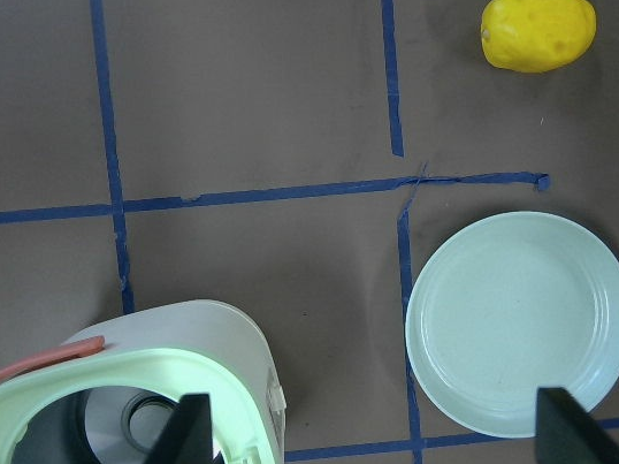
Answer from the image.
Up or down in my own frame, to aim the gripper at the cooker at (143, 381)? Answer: Down
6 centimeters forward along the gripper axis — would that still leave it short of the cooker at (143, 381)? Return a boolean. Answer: True
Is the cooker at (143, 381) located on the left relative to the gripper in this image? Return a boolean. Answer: True
